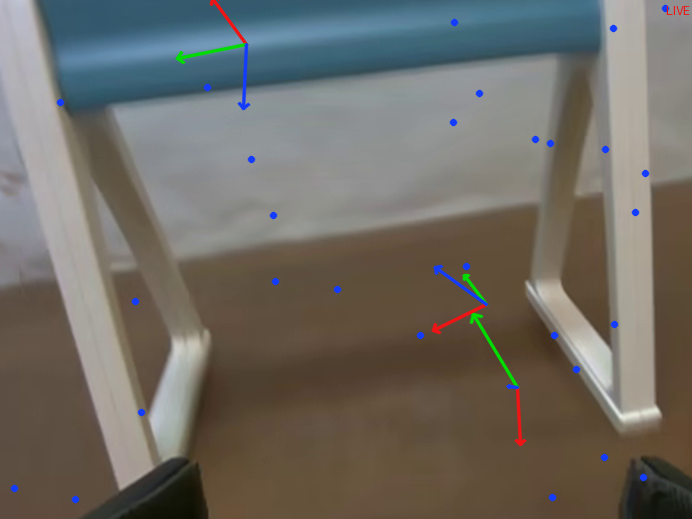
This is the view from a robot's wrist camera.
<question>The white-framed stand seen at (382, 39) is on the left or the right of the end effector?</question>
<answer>left</answer>
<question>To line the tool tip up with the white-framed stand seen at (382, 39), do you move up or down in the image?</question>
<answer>up</answer>
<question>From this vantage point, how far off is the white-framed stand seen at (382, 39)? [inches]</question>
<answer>10.8 inches</answer>
